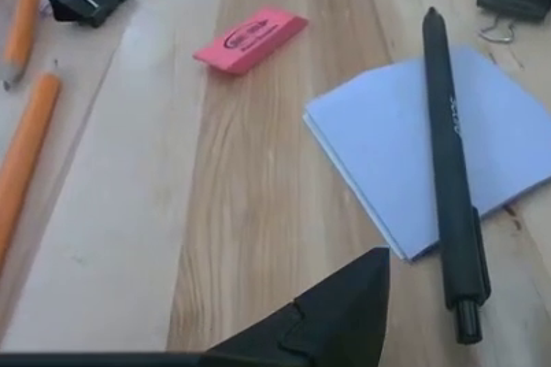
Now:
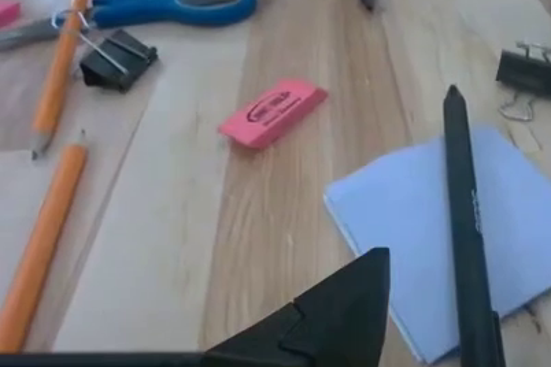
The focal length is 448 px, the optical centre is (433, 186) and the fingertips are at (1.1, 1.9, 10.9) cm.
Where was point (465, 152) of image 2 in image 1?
[444, 65]
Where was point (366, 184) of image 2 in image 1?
[346, 99]
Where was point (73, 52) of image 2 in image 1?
out of view
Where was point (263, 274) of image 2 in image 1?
[245, 187]
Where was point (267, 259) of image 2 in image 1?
[248, 175]
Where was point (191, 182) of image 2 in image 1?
[170, 108]
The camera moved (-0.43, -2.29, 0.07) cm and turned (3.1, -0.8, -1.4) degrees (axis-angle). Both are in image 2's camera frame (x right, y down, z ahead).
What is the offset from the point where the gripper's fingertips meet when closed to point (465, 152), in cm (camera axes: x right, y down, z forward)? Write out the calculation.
Same point in image 1: (444, 65)
Lens distortion: small
Corrected for the turn = (444, 65) rotated by (-3.1, 0.8, 1.4) degrees = (453, 91)
Shift in y = 91 - 152 = -61 px
Pixels from centre = 91 - 186 = -95 px
Depth = (focal length · move down - pixels from centre · move ahead) / shift = (448 · (-2.29) - (-95) · 0.07) / (-61) = (-1025.92 - (-6.65)) / (-61) = -1019.27 / (-61) = 16.7 cm
Right of the camera = (x - centre x) · depth / focal length = (465 - 433) · 16.7 / 448 = 1.2 cm
Down from the camera = (y - centre y) · depth / focal length = (152 - 186) · 16.7 / 448 = -1.3 cm
Offset = (right, down, depth) - fingertips = (1.2, -1.3, 16.7) - (1.1, 1.9, 10.9) = (0.1, -3.2, 5.8) cm
Between the fingers? no
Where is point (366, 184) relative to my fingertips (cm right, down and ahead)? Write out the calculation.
Same point in image 1: (346, 99)
Lens distortion: small
Corrected for the turn = (346, 99) rotated by (-3.1, 0.8, 1.4) degrees = (355, 122)
Shift in y = 122 - 184 = -62 px
Pixels from centre = 122 - 186 = -64 px
Depth = (focal length · move down - pixels from centre · move ahead) / shift = (448 · (-2.29) - (-64) · 0.07) / (-62) = (-1025.92 - (-4.48)) / (-62) = -1021.44 / (-62) = 16.5 cm
Right of the camera = (x - centre x) · depth / focal length = (366 - 433) · 16.5 / 448 = -2.5 cm
Down from the camera = (y - centre y) · depth / focal length = (184 - 186) · 16.5 / 448 = -0.1 cm
Offset = (right, down, depth) - fingertips = (-2.5, -0.1, 16.5) - (1.1, 1.9, 10.9) = (-3.6, -2.0, 5.6) cm
Between the fingers? no
